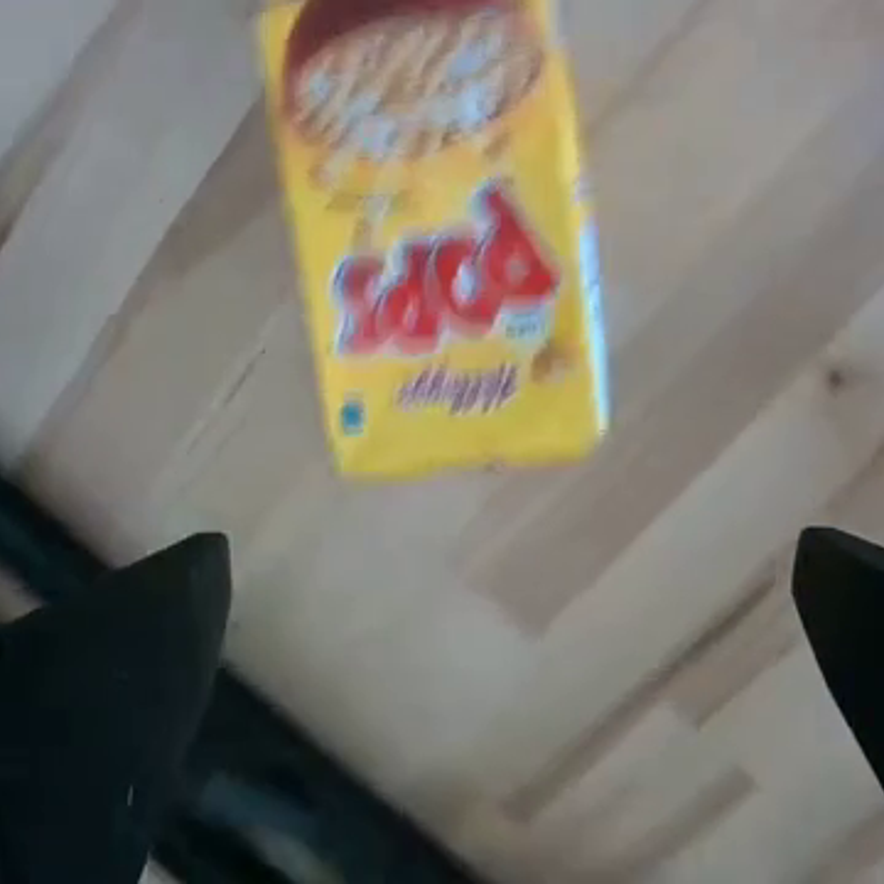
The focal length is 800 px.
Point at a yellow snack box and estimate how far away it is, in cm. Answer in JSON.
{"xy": [443, 234], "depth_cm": 20.3}
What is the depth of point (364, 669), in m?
0.276
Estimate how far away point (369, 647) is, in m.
0.274
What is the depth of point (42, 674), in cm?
6.8
